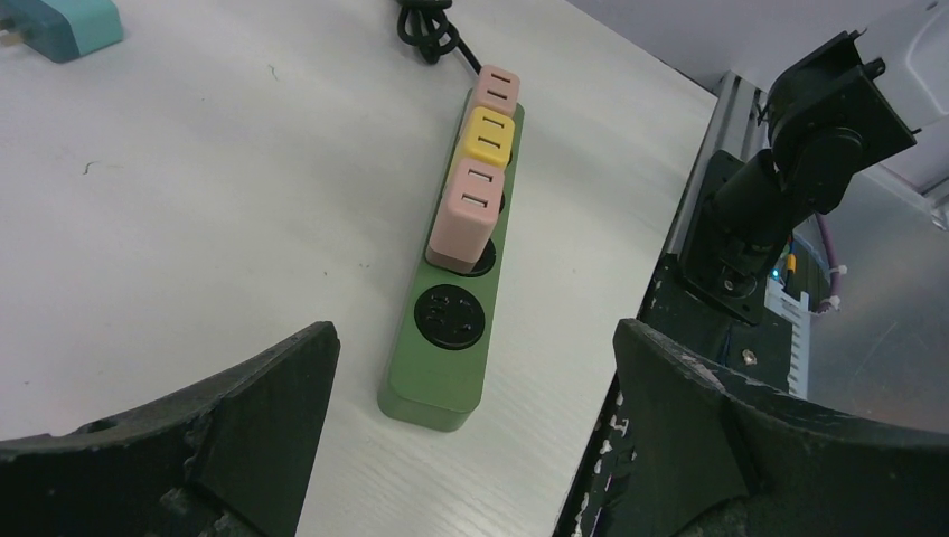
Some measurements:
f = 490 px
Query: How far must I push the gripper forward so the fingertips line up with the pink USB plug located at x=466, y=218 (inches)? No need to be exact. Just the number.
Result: 3
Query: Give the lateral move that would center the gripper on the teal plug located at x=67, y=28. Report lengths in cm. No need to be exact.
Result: 24 to the left
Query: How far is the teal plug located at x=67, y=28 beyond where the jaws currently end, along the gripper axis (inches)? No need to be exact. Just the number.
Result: 8
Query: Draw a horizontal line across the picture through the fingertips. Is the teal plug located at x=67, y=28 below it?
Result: no
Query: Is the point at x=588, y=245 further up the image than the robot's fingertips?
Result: yes
